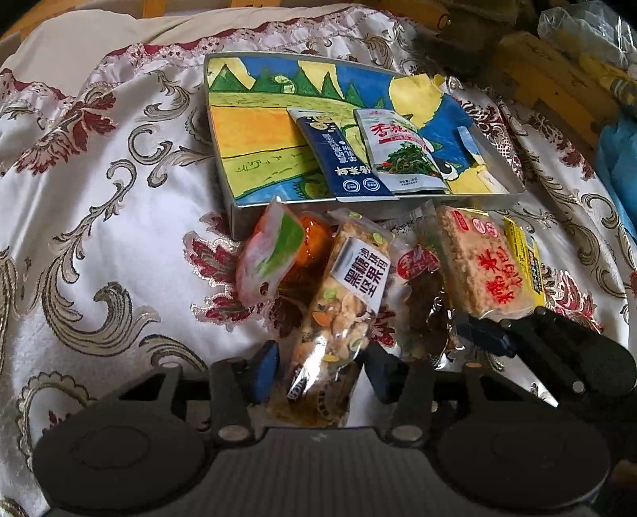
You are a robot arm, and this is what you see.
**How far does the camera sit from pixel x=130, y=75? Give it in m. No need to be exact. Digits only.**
0.28

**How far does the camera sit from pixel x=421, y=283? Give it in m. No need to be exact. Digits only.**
0.19

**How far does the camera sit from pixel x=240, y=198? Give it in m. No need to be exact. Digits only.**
0.20

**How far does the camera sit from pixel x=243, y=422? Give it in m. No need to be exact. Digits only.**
0.06

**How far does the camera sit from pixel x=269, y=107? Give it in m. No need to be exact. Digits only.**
0.28

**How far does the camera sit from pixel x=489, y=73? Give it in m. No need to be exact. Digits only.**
0.42

